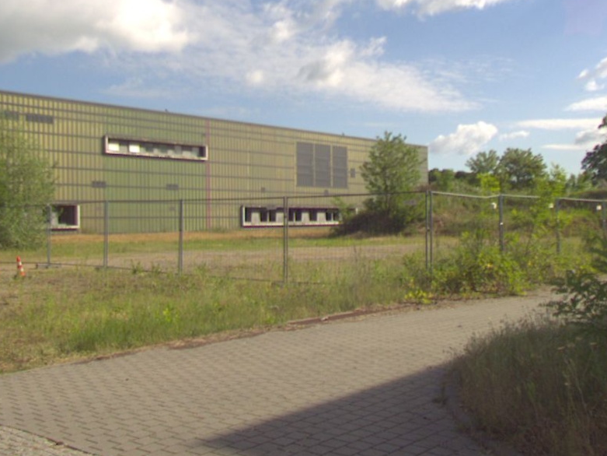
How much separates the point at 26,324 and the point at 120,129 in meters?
50.1

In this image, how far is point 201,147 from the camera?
218 feet

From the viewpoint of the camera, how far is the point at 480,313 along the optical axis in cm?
1167

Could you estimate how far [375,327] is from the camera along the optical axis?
1025 cm

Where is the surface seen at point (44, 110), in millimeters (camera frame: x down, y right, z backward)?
(-8141, -18499, -54281)

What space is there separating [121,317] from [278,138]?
6433 cm

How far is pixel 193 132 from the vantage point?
65.6 meters

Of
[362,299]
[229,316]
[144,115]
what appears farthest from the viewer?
[144,115]

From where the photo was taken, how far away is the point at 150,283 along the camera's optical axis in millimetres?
17464

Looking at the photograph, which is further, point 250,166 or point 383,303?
point 250,166

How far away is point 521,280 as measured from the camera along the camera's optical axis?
14.6 m

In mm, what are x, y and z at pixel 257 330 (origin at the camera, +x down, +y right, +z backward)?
(1280, -598, -10012)

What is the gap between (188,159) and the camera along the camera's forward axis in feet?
213

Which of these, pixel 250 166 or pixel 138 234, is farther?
pixel 250 166

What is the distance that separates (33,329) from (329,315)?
4.28m

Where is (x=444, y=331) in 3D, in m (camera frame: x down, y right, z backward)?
(1.24, 1.73, -9.72)

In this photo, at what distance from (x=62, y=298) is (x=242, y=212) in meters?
55.6

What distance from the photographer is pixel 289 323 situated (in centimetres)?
1065

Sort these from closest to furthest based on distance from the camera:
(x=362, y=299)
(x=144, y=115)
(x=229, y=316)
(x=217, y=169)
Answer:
(x=229, y=316) → (x=362, y=299) → (x=144, y=115) → (x=217, y=169)

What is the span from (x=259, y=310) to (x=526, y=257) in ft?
28.8

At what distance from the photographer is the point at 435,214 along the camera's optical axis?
60641 mm

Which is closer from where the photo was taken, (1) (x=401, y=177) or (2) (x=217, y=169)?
(1) (x=401, y=177)

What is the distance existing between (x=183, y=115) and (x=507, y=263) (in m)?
51.9
